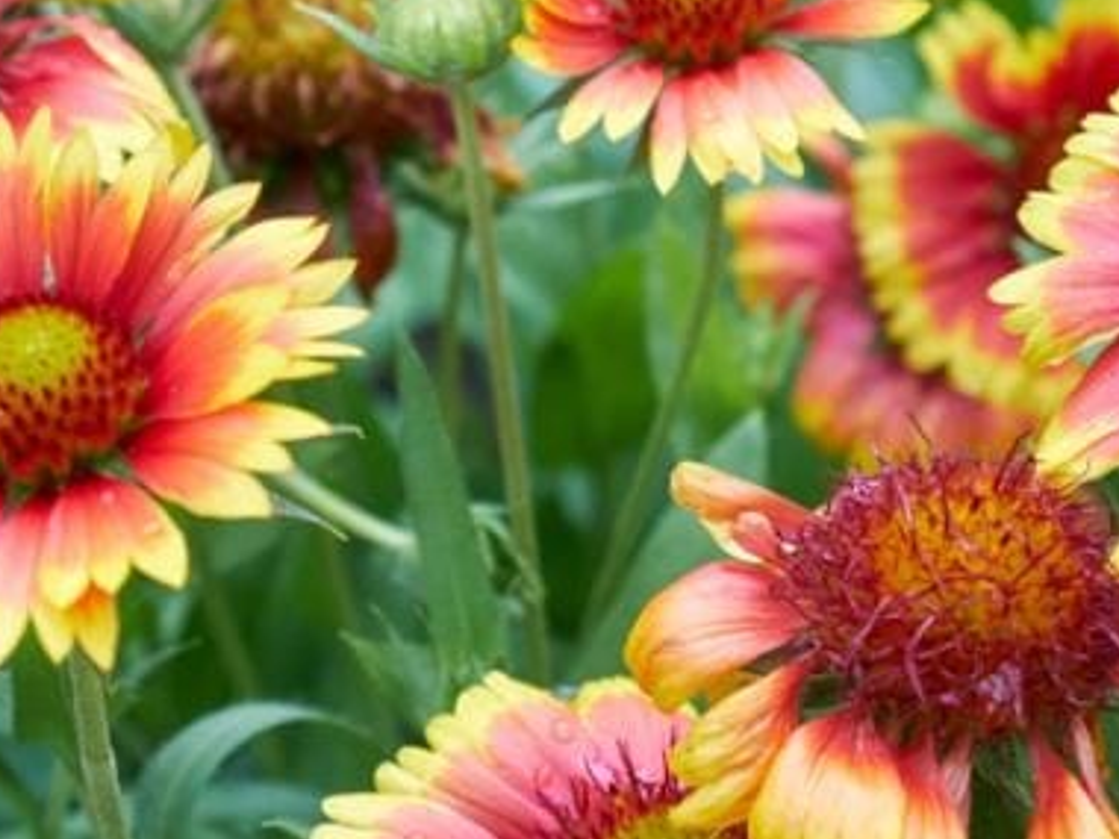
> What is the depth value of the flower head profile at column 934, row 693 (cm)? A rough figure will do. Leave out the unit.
50
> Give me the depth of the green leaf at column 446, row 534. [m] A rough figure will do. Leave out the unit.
0.57
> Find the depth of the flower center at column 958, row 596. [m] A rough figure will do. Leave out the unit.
0.51
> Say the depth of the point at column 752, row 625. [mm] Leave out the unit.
513
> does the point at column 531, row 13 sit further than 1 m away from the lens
No.
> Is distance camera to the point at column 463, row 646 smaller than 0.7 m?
Yes.
